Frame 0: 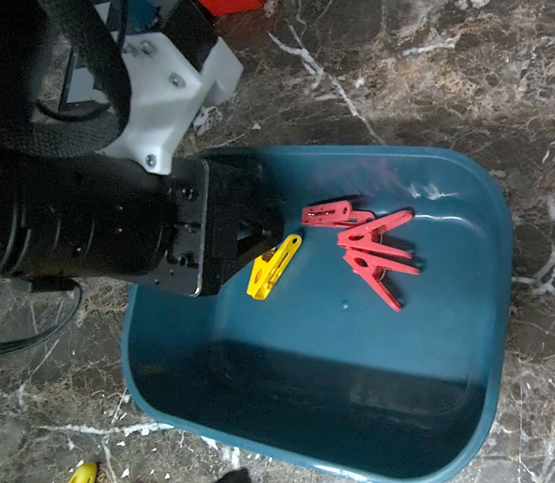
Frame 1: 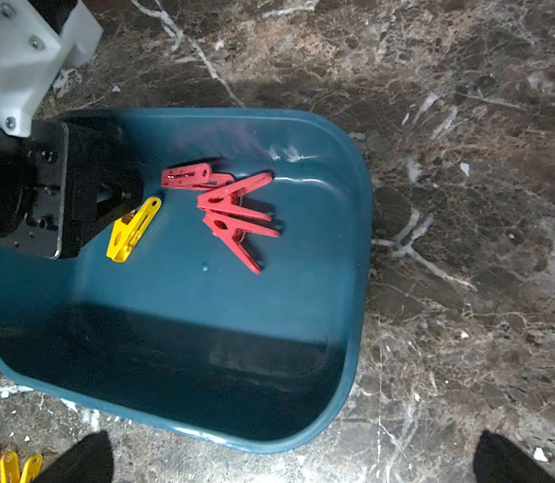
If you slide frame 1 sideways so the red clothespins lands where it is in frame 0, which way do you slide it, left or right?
right

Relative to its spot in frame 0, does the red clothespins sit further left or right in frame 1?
left

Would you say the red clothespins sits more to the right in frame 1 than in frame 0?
no

